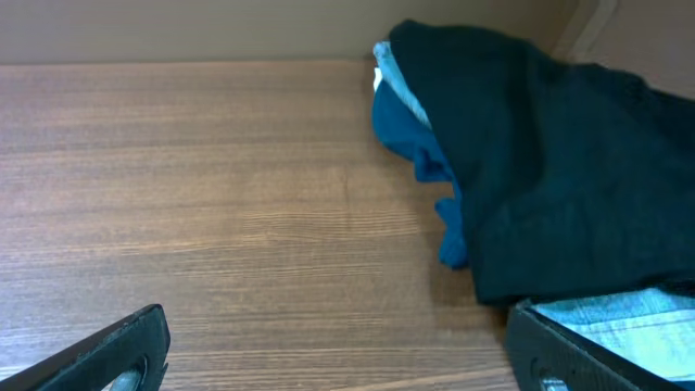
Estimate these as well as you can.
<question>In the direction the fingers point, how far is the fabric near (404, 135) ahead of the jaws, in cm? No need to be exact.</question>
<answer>31</answer>
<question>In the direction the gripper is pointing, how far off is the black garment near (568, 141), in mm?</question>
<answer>178</answer>
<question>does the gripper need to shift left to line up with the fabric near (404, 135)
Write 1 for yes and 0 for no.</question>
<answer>0</answer>
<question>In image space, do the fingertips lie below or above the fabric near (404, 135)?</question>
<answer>below</answer>
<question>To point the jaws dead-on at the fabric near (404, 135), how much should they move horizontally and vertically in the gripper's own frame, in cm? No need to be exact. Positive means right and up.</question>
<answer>6, -3</answer>
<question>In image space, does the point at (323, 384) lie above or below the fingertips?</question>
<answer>below</answer>
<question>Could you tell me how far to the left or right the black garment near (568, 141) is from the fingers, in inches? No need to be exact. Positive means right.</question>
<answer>6</answer>
